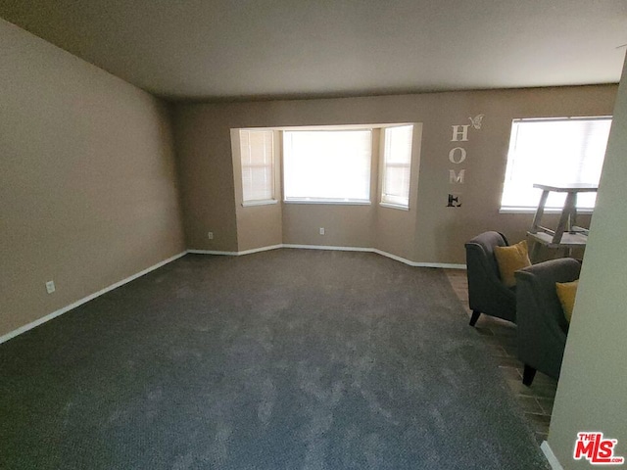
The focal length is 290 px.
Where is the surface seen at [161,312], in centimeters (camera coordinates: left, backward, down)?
(157, -298, 80)

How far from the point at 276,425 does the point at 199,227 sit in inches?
154

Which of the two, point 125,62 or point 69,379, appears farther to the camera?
point 125,62

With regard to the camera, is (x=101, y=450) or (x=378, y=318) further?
(x=378, y=318)

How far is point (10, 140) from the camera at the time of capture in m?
2.40

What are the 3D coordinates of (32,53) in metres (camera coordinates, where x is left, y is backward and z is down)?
(2.44, -2.52, -1.58)

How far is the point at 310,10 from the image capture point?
1.93m

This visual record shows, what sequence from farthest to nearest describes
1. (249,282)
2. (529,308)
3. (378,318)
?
1. (249,282)
2. (378,318)
3. (529,308)

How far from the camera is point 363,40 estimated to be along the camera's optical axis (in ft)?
7.70

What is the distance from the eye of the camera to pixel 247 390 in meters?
1.94

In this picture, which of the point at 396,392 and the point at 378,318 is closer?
the point at 396,392

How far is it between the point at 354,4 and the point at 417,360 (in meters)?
2.54

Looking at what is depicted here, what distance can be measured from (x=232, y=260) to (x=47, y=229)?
2.31 meters

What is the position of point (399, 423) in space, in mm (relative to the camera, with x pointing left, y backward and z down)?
(-499, -1684, 1099)

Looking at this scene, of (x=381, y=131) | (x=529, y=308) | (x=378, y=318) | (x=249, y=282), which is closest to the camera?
(x=529, y=308)

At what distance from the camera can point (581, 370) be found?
1.28m

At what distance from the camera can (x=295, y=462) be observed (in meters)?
1.46

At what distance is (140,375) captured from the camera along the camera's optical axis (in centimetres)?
207

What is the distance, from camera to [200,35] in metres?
2.29

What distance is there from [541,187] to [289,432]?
3.57 metres

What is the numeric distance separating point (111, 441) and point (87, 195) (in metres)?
2.61

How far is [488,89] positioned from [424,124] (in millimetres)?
851

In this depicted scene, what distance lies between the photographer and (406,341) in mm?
2488
